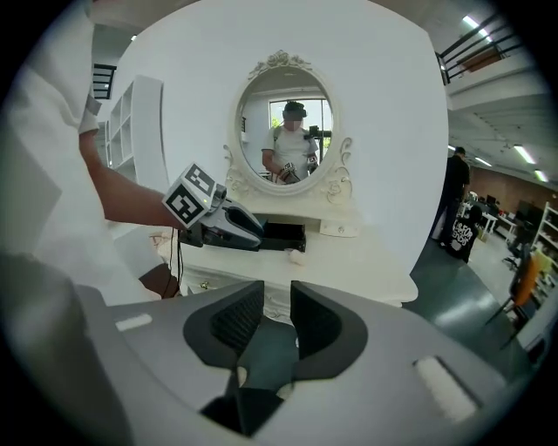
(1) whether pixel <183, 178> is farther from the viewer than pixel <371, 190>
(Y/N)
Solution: N
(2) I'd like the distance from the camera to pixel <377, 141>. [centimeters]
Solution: approx. 47.0 centimetres
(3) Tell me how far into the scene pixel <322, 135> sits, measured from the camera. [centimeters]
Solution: approx. 55.2 centimetres
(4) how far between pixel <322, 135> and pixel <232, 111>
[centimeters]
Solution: approx. 47.7 centimetres
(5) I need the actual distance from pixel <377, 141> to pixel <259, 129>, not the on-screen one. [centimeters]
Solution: approx. 58.9 centimetres
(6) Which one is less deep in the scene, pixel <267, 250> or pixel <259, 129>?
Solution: pixel <267, 250>
